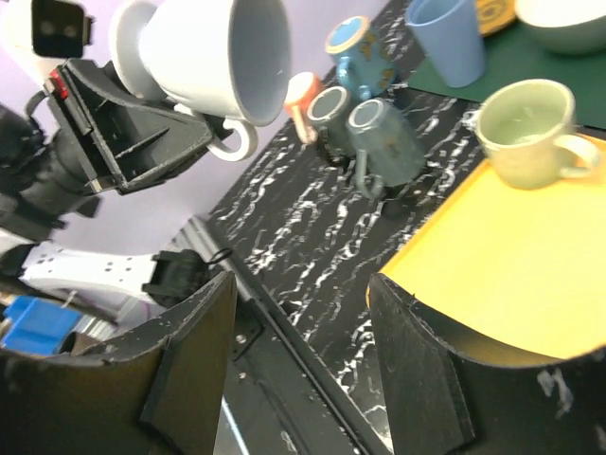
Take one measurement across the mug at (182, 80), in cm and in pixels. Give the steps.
Real size ≈ 11.2 cm
Edge pixels: (121, 80), (288, 80)
Size in pixels = 288 - 121 = 167 px
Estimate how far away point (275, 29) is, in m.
0.244
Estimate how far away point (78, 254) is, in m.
0.540
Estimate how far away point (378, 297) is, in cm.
12.9
